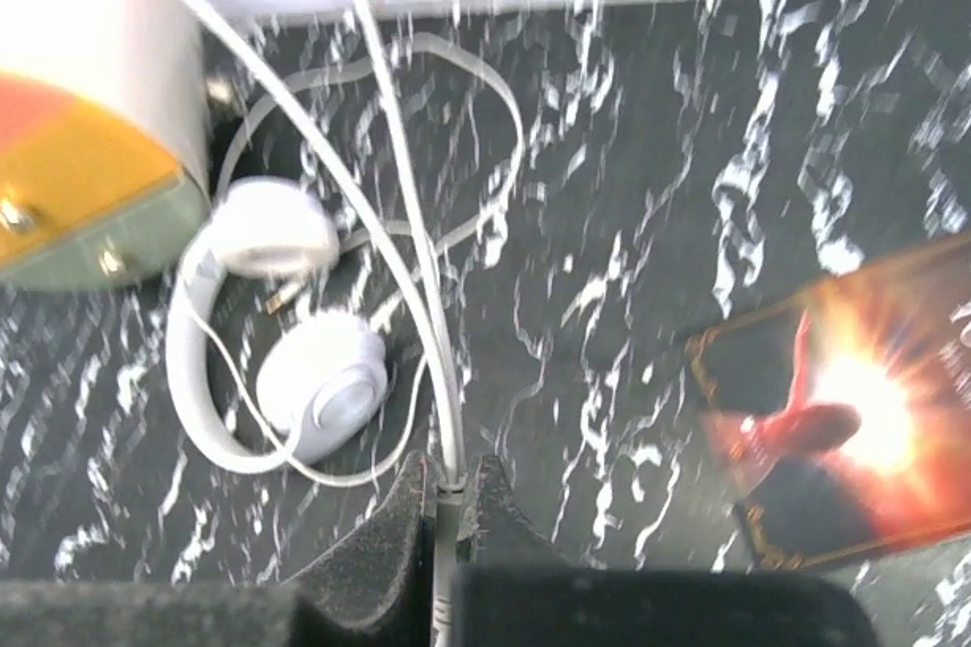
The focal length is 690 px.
Sweeping across the image from its left edge, which of the book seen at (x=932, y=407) or the ear cup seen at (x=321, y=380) would the gripper draw level with first?
(A) the book (B) the ear cup
-> B
Which side of centre, left or right, is the only one the ear cup is present in?
(A) right (B) left
-> B
Which way should the wrist camera pan, right or left, to bring the book to the middle of the image?
(A) right (B) left
-> A
